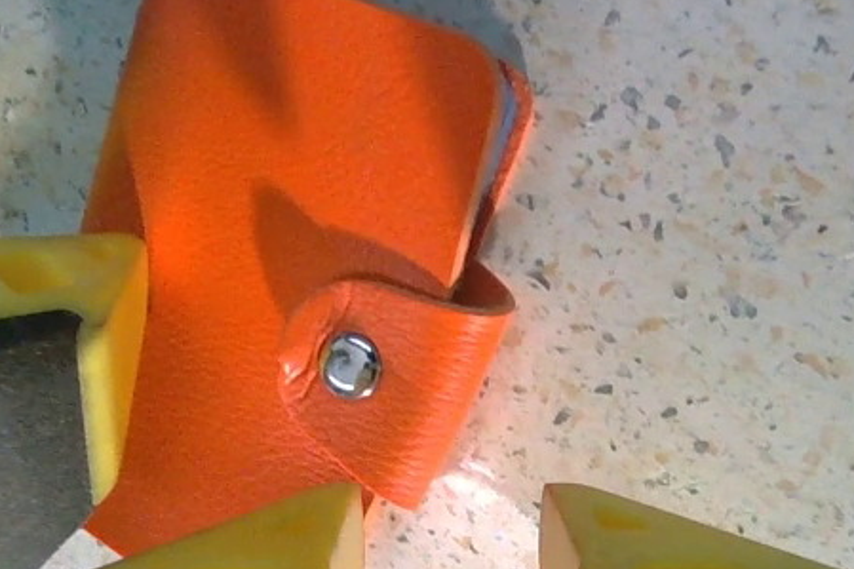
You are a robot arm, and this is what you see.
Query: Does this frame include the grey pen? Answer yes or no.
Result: No.
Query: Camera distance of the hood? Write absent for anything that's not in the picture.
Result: absent
